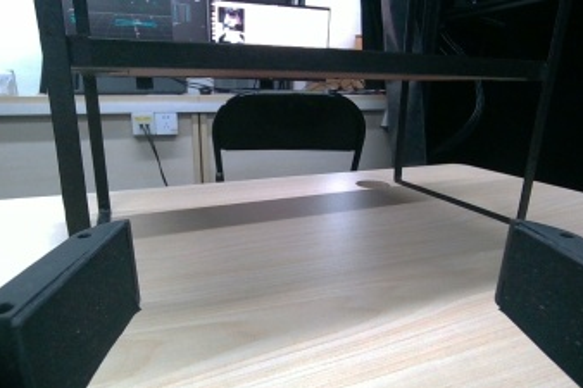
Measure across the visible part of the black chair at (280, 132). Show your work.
True size ~ 42.0 cm
Endpoints: (212, 138), (365, 126)
Size in pixels = sqrt((365 - 212)**2 + (138 - 126)**2) = 153 px
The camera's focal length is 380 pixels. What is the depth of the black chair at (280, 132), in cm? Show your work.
Depth = focal length * true size / size in pixels = 380 * 42.0 / 153 = 104.3 cm
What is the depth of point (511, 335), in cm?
21.7
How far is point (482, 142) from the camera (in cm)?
147.6
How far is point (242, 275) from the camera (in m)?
0.306
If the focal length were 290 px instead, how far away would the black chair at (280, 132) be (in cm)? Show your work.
Depth = focal length * true size / size in pixels = 290 * 42.0 / 153 = 79.6 cm
